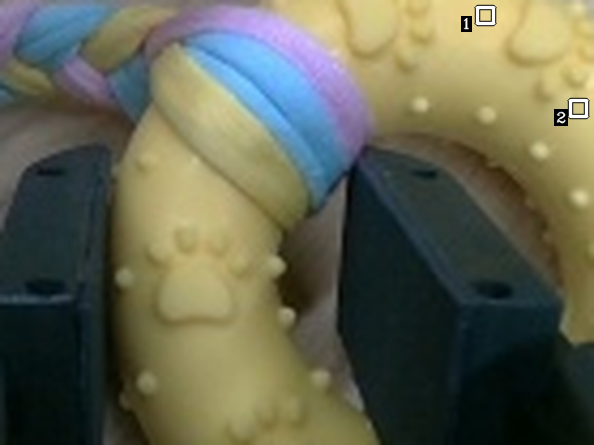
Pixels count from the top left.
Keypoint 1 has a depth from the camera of 0.09 metres.
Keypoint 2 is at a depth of 0.09 metres.
